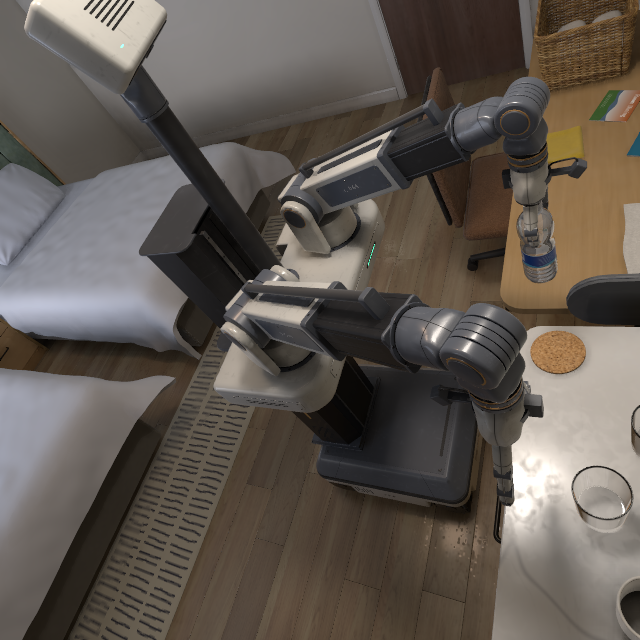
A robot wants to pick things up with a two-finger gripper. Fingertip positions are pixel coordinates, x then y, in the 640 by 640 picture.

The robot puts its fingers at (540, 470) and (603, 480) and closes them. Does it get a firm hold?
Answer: No

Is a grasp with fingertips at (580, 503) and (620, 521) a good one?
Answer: No

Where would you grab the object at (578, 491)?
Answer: [[569, 502], [634, 516]]

